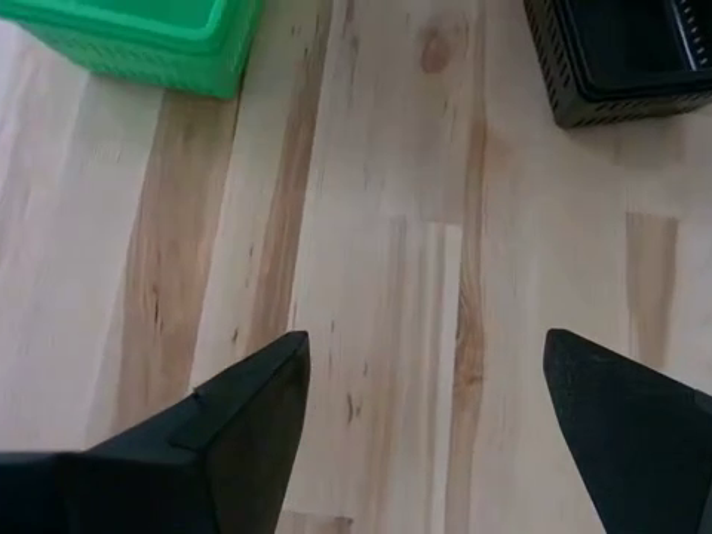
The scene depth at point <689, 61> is 11.2 inches.
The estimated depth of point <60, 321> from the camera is 9.9 inches.
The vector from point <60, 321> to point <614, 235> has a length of 11.8 inches.
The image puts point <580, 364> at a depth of 3.4 inches.
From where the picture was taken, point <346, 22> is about 11.6 inches away.
